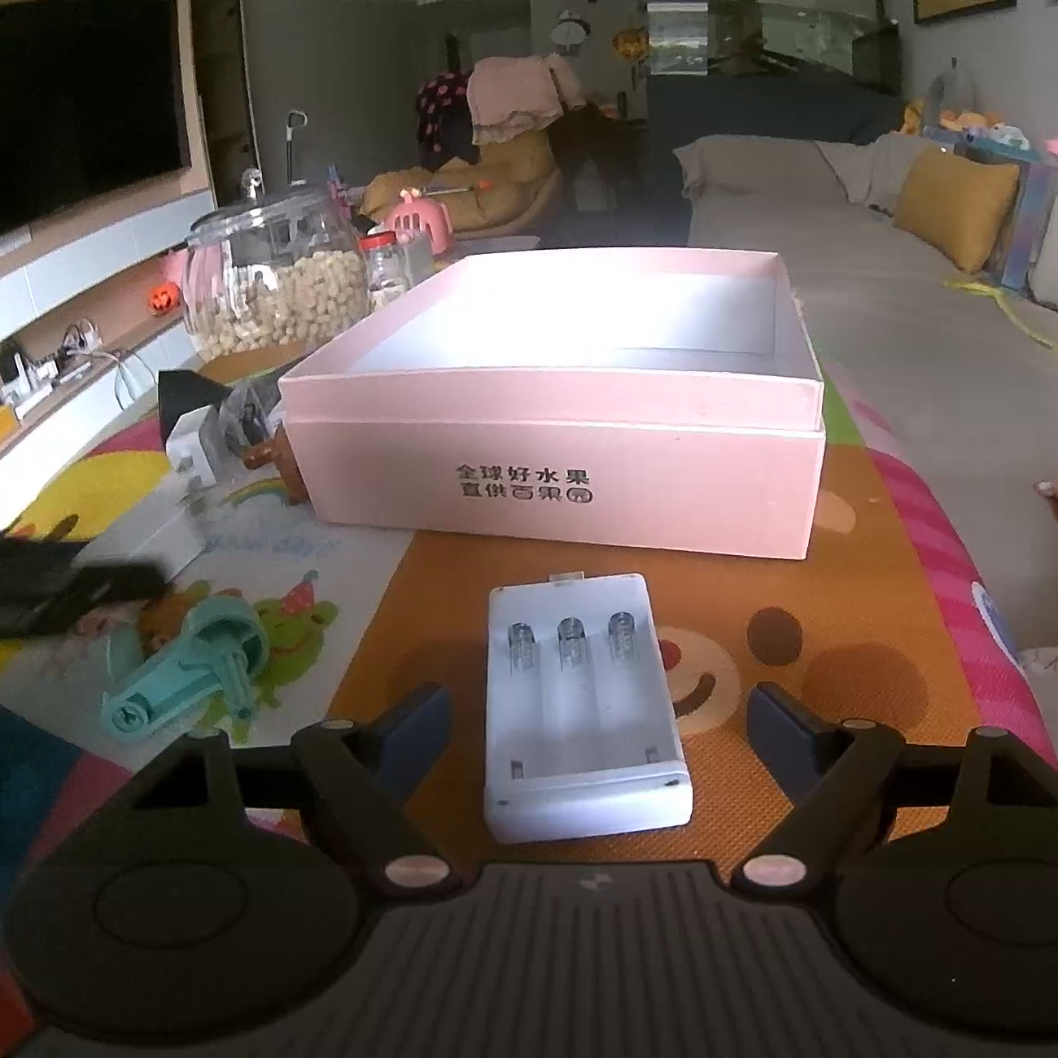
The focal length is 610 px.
(1) I need the image direction: is the white battery charger up or down from the open pink box at (556, 481) in this shot?
Solution: down
(2) Seen from the camera, does the open pink box at (556, 481) have to move closer or farther to get over to the white battery charger?
Solution: closer
(3) Is the width of the white battery charger over 9 cm? Reply YES or NO.
Solution: NO
